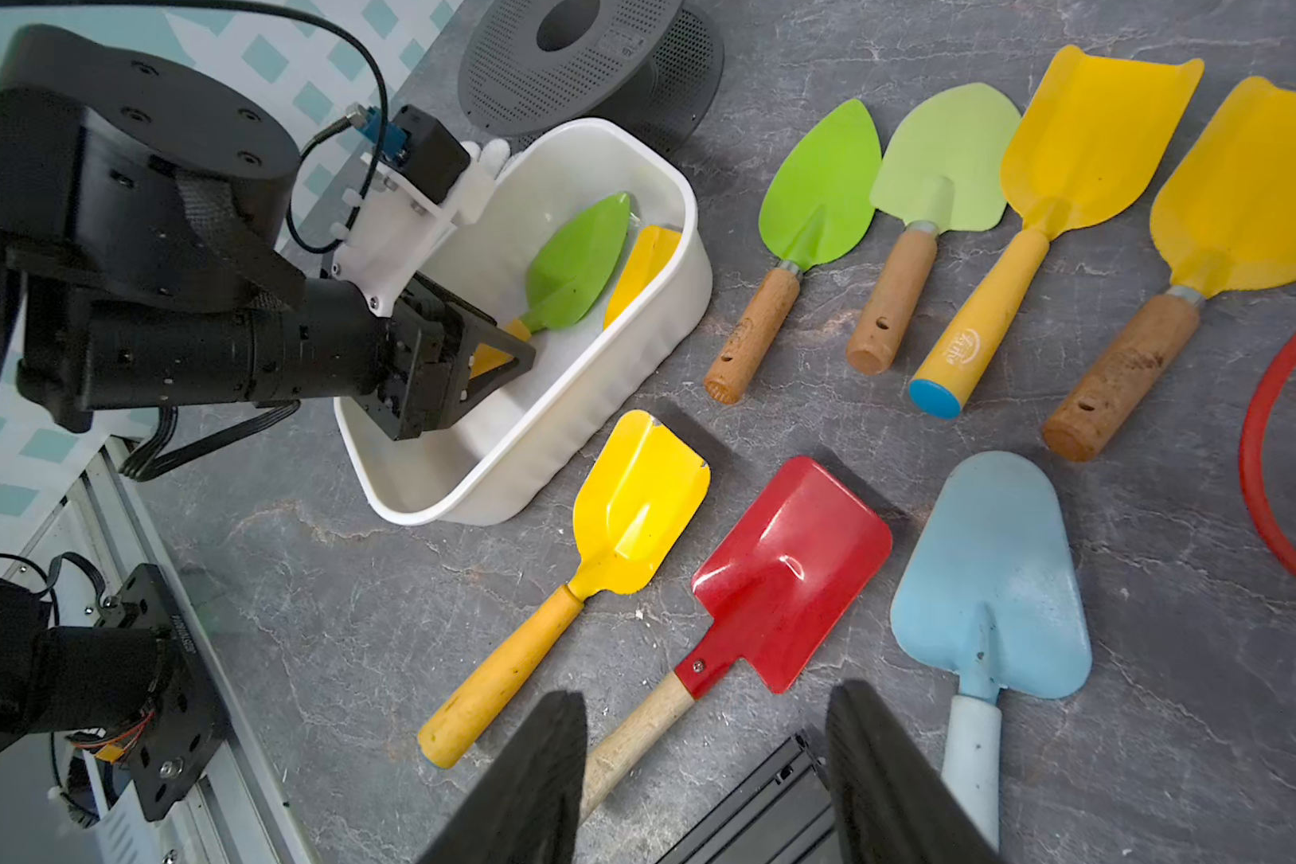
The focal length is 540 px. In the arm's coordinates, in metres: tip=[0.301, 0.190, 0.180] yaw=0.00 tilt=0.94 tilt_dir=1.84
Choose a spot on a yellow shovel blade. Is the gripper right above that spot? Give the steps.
Yellow shovel blade: at (649, 478)
Where the gripper would land: (837, 705)
Gap right in the picture ≈ -0.092 m
Gap up in the picture ≈ 0.106 m
Picture right, in the arm's axes = (cos(yaw), sin(yaw)) = (cos(0.00), sin(0.00)) = (1.000, 0.000)
Picture up, in the arm's axes = (-sin(yaw), cos(yaw)) = (0.000, 1.000)
Move = gap right × picture right + gap up × picture up = -0.092 × (1.000, 0.000) + 0.106 × (0.000, 1.000) = (-0.092, 0.106) m
Goal = tip + move = (0.301, 0.190) + (-0.092, 0.106) = (0.209, 0.296) m
Distance to move = √((-0.092)² + 0.106²) = 0.140 m
Lined up (within 0.02 m)? 0.140 ≥ 0.02, so no
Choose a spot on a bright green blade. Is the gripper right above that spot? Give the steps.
Bright green blade: at (814, 213)
Where the gripper would land: (837, 705)
Gap right in the picture ≈ 0.013 m, ignoring height (the point only appears left of the landing spot because of the viewpoint)
Gap up in the picture ≈ 0.256 m
Picture right, in the arm's axes = (cos(yaw), sin(yaw)) = (cos(0.00), sin(0.00)) = (1.000, 0.000)
Picture up, in the arm's axes = (-sin(yaw), cos(yaw)) = (0.000, 1.000)
Move = gap right × picture right + gap up × picture up = 0.013 × (1.000, 0.000) + 0.256 × (0.000, 1.000) = (0.013, 0.256) m
Goal = tip + move = (0.301, 0.190) + (0.013, 0.256) = (0.314, 0.446) m
Distance to move = √(0.013² + 0.256²) = 0.256 m
Lined up (within 0.02 m)? 0.256 ≥ 0.02, so no
